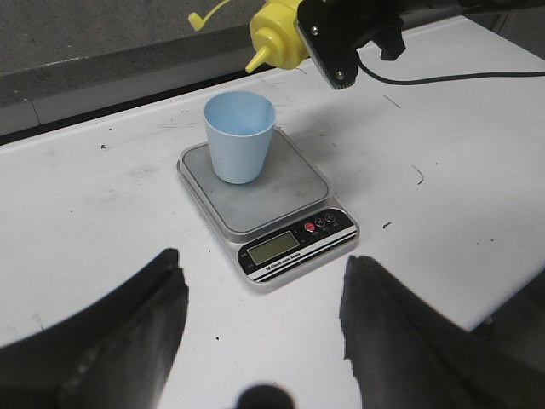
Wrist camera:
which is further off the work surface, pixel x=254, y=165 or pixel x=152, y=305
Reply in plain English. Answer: It's pixel x=152, y=305.
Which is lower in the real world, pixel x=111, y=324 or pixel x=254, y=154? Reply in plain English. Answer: It's pixel x=254, y=154.
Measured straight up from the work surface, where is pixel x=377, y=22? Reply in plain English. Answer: It's 23.0 cm up.
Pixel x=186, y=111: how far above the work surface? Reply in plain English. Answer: Its height is 0.0 cm.
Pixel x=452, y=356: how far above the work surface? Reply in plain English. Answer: Its height is 31.5 cm.
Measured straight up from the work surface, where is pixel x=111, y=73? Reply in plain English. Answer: Its height is 6.6 cm.
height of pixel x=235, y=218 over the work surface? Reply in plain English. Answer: Its height is 3.5 cm.
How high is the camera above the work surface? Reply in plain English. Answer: The camera is at 38.3 cm.
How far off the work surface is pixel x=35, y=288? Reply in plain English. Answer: It's 0.0 cm up.
